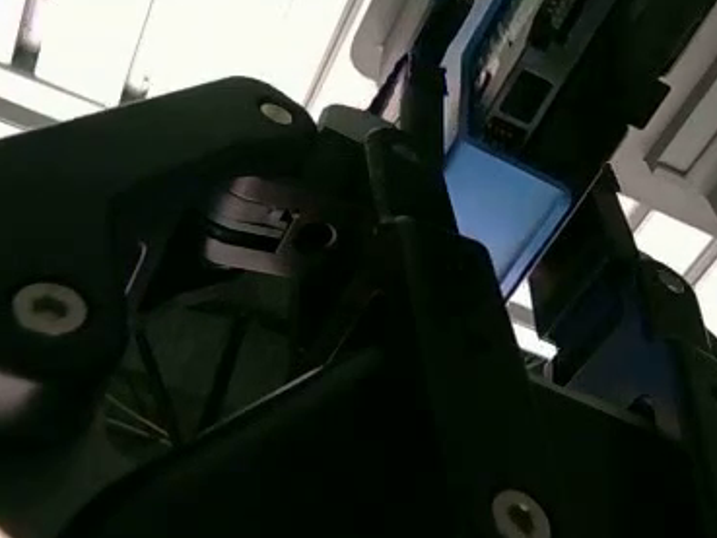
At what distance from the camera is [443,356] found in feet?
0.262

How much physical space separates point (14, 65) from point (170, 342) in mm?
1188

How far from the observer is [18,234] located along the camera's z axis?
7.7 centimetres

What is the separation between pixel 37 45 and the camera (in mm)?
288

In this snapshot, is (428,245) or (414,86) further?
(414,86)

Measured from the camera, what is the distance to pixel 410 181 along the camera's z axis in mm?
110

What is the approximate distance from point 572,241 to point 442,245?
0.167 ft

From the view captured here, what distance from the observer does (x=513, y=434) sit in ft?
0.246

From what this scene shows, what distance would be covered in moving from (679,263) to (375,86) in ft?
0.497

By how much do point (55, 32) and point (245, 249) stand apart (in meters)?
0.214

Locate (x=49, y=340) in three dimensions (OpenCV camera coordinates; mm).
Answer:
(-26, 6, 69)

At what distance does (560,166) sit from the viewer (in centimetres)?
12.4

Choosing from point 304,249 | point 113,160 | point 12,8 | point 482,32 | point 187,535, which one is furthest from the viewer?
point 12,8

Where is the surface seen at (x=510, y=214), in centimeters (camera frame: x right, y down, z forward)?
(2.5, -0.9, 12.6)

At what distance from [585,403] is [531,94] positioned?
0.051m

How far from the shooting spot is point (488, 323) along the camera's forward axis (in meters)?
0.087

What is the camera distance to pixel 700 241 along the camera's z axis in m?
0.313

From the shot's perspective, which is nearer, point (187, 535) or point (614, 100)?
point (187, 535)

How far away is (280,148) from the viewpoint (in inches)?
4.20

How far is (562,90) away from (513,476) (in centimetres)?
6.8

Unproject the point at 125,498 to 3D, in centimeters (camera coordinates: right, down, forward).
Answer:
(-1.8, 1.8, 6.6)

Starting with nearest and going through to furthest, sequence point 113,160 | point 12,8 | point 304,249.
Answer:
1. point 113,160
2. point 304,249
3. point 12,8

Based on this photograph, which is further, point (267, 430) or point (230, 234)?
point (230, 234)
